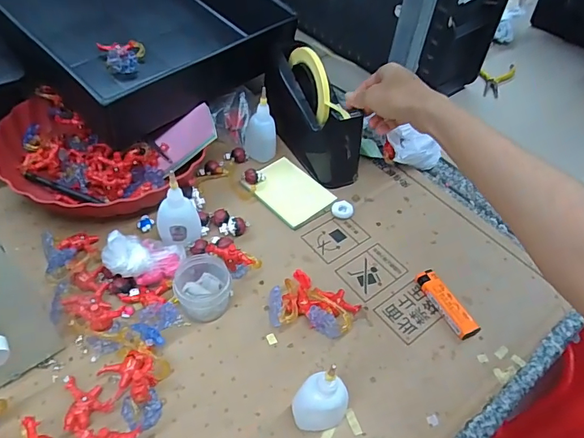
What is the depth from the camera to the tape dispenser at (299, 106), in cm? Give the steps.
Edge pixels: (269, 62), (358, 171)
Actual size across the view ~ 18.4 cm
Size in the image = sqrt((358 - 269)**2 + (171 - 62)**2) = 141 px
Focal length ~ 440 px
Depth = focal length * actual size / size in the image = 440 * 18.4 / 141 = 57.4 cm
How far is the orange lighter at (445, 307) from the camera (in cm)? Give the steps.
Edge pixels: (421, 272), (472, 336)
Actual size across the view ~ 8.5 cm
Size in the image = sqrt((472 - 421)**2 + (336 - 272)**2) = 82 px
Depth = focal length * actual size / size in the image = 440 * 8.5 / 82 = 45.6 cm
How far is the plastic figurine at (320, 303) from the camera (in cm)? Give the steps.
Edge pixels: (271, 290), (350, 328)
Actual size across the view ~ 8.7 cm
Size in the image = sqrt((350 - 271)**2 + (328 - 290)**2) = 88 px
Depth = focal length * actual size / size in the image = 440 * 8.7 / 88 = 43.5 cm
